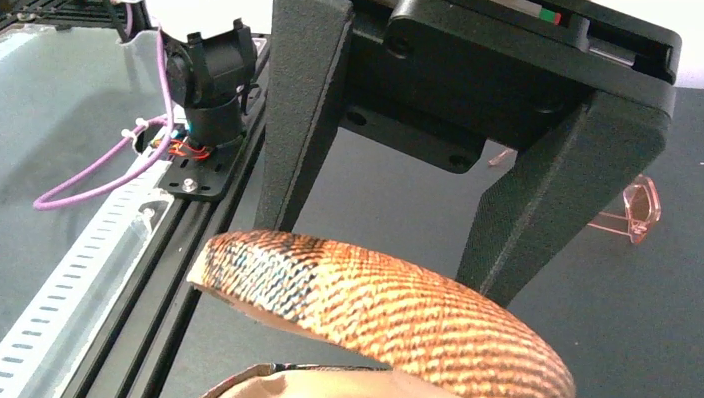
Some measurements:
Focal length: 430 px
Q1. From where this photo was taken, how far away is the spot at pixel x=469, y=151 (cm)? Use a full sentence.
A1. From the lens, the spot at pixel x=469, y=151 is about 13.8 centimetres away.

Q2. Could you figure out which of the spot at pixel x=252, y=172 and the spot at pixel x=649, y=54 is farther away? Use a full sentence.
A2. As for the spot at pixel x=252, y=172 and the spot at pixel x=649, y=54, the farther away is the spot at pixel x=252, y=172.

Q3. Is the spot at pixel x=458, y=148 less than 32 centimetres away from where the picture was taken?
A3. Yes

Q4. How far back from the lens is the spot at pixel x=509, y=17 (cm)? Use a full sentence.
A4. The photo places the spot at pixel x=509, y=17 at a depth of 9.6 centimetres.

Q5. Checking: how far is the spot at pixel x=559, y=71 from my camera right now (cm)? Use a full sentence.
A5. The range from the camera to the spot at pixel x=559, y=71 is 9.4 centimetres.

Q6. How far from the camera would you say the spot at pixel x=606, y=269 is (cm)? Use a full sentence.
A6. The photo places the spot at pixel x=606, y=269 at a depth of 40.5 centimetres.

Q7. Could you tell me how far apart the spot at pixel x=252, y=172 and the spot at pixel x=606, y=269 really are (cm)? Use a full sentence.
A7. In the real scene, the spot at pixel x=252, y=172 and the spot at pixel x=606, y=269 are separated by 36.6 centimetres, point to point.

